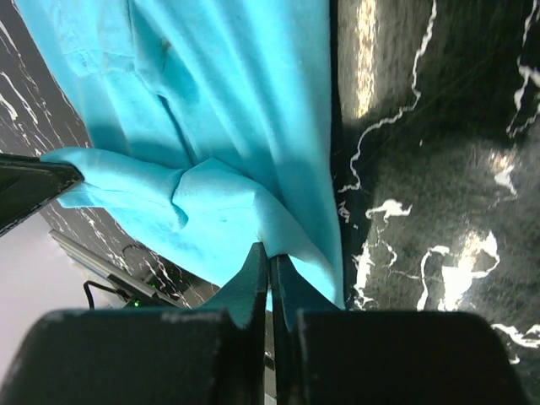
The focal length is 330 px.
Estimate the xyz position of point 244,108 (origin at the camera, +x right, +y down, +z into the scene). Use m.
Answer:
(-0.013, -0.044, 0.148)

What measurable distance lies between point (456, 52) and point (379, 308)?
15.8 centimetres

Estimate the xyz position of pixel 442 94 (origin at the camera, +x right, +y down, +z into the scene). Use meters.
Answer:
(0.057, -0.038, 0.110)

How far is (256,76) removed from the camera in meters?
0.129

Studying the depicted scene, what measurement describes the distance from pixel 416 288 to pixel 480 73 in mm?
117

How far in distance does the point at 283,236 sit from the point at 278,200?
31mm

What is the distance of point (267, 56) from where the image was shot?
4.86 inches

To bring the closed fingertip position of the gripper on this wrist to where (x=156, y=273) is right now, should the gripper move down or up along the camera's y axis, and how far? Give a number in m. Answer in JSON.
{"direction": "down", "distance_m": 0.072}

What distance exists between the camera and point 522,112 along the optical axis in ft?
0.331

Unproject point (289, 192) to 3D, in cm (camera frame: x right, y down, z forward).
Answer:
(0.8, -0.6, 15.9)

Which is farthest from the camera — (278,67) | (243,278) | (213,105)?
(213,105)

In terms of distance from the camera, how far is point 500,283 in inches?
5.73

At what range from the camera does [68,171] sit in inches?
8.98

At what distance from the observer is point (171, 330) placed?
0.033 m

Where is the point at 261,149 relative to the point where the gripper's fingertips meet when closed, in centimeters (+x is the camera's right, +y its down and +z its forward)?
(-0.4, -4.6, 0.8)

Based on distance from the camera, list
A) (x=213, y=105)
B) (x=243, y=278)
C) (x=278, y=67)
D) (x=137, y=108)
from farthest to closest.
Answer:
(x=137, y=108)
(x=213, y=105)
(x=278, y=67)
(x=243, y=278)

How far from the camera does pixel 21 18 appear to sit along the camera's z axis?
0.223 metres

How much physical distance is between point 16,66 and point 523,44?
348 millimetres

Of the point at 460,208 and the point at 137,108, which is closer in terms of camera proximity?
the point at 460,208

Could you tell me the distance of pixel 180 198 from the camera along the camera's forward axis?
0.613 ft

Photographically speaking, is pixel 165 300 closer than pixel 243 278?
No

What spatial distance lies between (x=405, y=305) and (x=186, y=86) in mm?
171

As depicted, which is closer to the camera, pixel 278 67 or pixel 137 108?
pixel 278 67

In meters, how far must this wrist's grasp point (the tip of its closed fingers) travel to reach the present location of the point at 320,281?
0.035

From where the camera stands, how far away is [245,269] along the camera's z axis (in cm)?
10.8

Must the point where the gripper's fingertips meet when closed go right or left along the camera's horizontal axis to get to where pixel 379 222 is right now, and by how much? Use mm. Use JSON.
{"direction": "right", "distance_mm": 54}

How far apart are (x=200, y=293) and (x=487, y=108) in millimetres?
354
